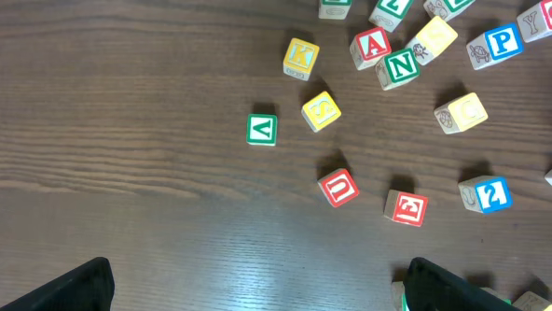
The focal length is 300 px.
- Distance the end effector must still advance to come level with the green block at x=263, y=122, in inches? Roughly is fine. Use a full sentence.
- Measured along the approach axis, the fingertips are short of the green block at x=263, y=122 by 9 inches.
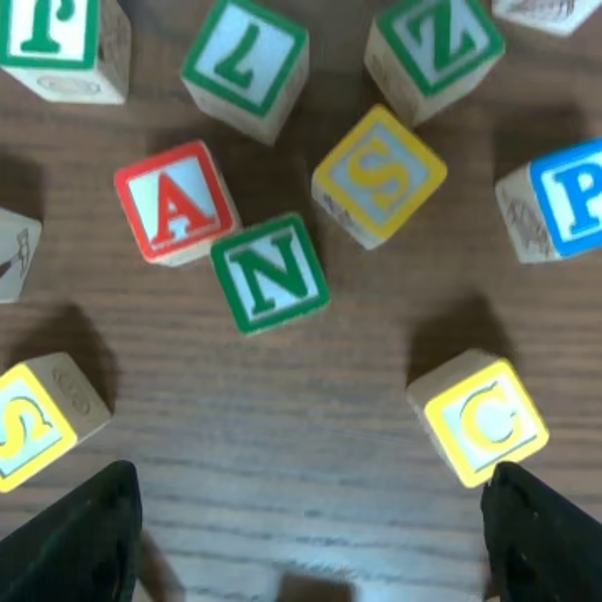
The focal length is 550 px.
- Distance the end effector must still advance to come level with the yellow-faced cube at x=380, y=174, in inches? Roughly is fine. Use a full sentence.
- Measured along the approach axis, the fingertips are short of the yellow-faced cube at x=380, y=174 by 4 inches.
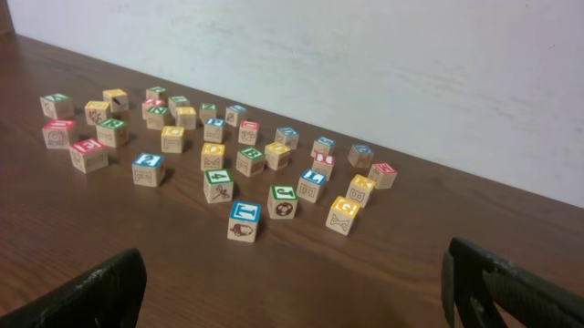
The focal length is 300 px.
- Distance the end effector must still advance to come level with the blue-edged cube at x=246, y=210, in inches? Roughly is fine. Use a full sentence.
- Measured along the approach axis, the fingertips are short of the blue-edged cube at x=246, y=210 by 8 inches.
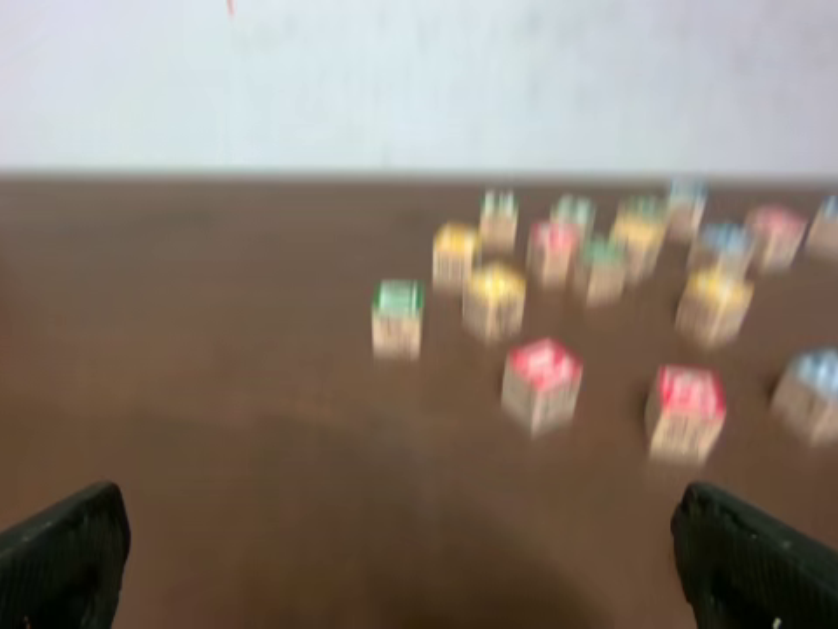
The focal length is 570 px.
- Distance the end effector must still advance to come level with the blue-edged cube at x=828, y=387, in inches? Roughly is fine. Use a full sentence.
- Measured along the approach axis, the fingertips are short of the blue-edged cube at x=828, y=387 by 7 inches.
